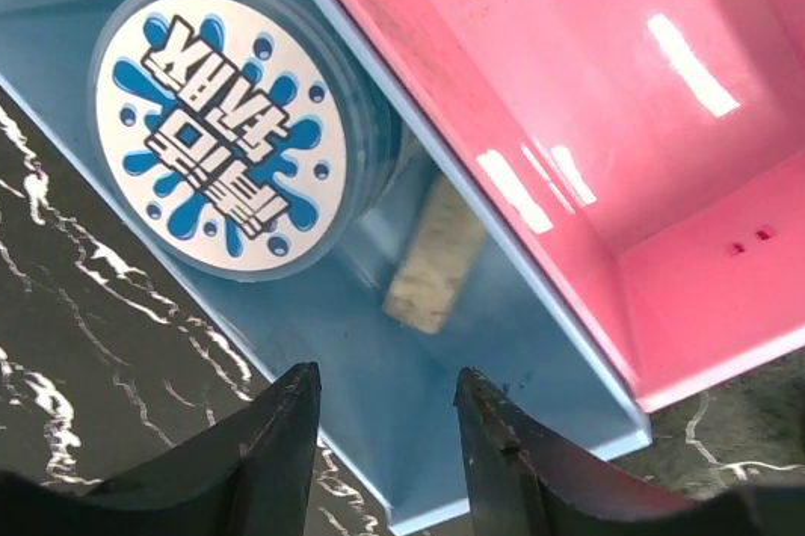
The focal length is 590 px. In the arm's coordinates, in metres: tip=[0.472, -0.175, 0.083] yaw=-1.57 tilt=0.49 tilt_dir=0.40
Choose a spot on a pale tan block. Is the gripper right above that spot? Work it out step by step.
Pale tan block: pixel (432, 271)
Where the gripper would land: (421, 297)
Offset right in the image ≈ 0.003 m
Offset up in the image ≈ 0.010 m
Image right, in the arm's axes = (cos(yaw), sin(yaw)) = (cos(-1.57), sin(-1.57)) = (0.001, -1.000)
Image up, in the arm's axes = (-sin(yaw), cos(yaw)) = (1.000, 0.001)
Move = offset right × image right + offset up × image up = 0.003 × (0.001, -1.000) + 0.010 × (1.000, 0.001) = (0.010, -0.003) m
New position = tip + move = (0.472, -0.175) + (0.010, -0.003) = (0.482, -0.178) m
Distance to move = √(0.010² + (-0.003)²) = 0.010 m
Lined up (within 0.02 m)? 0.010 < 0.02, so yes
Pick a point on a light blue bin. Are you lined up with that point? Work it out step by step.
Light blue bin: pixel (319, 331)
Where the gripper would land: (421, 297)
Offset right in the image ≈ -0.026 m
Offset up in the image ≈ -0.002 m
Image right, in the arm's axes = (cos(yaw), sin(yaw)) = (cos(-1.57), sin(-1.57)) = (0.001, -1.000)
Image up, in the arm's axes = (-sin(yaw), cos(yaw)) = (1.000, 0.001)
Move = offset right × image right + offset up × image up = -0.026 × (0.001, -1.000) + (-0.002) × (1.000, 0.001) = (-0.002, 0.026) m
New position = tip + move = (0.472, -0.175) + (-0.002, 0.026) = (0.470, -0.149) m
Distance to move = √((-0.002)² + 0.026²) = 0.026 m
Lined up (within 0.02 m)? 0.026 ≥ 0.02, so no
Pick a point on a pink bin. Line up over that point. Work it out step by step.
Pink bin: pixel (591, 112)
Where the gripper would land: (421, 297)
Offset right in the image ≈ 0.046 m
Offset up in the image ≈ 0.060 m
Image right, in the arm's axes = (cos(yaw), sin(yaw)) = (cos(-1.57), sin(-1.57)) = (0.001, -1.000)
Image up, in the arm's axes = (-sin(yaw), cos(yaw)) = (1.000, 0.001)
Move = offset right × image right + offset up × image up = 0.046 × (0.001, -1.000) + 0.060 × (1.000, 0.001) = (0.060, -0.046) m
New position = tip + move = (0.472, -0.175) + (0.060, -0.046) = (0.532, -0.221) m
Distance to move = √(0.060² + (-0.046)²) = 0.076 m
Lined up already (within 0.02 m)? 0.076 ≥ 0.02, so no
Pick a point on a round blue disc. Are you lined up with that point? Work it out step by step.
Round blue disc: pixel (221, 142)
Where the gripper would land: (421, 297)
Offset right in the image ≈ -0.034 m
Offset up in the image ≈ 0.058 m
Image right, in the arm's axes = (cos(yaw), sin(yaw)) = (cos(-1.57), sin(-1.57)) = (0.001, -1.000)
Image up, in the arm's axes = (-sin(yaw), cos(yaw)) = (1.000, 0.001)
Move = offset right × image right + offset up × image up = -0.034 × (0.001, -1.000) + 0.058 × (1.000, 0.001) = (0.058, 0.034) m
New position = tip + move = (0.472, -0.175) + (0.058, 0.034) = (0.530, -0.141) m
Distance to move = √(0.058² + 0.034²) = 0.067 m
Lined up (within 0.02 m)? 0.067 ≥ 0.02, so no
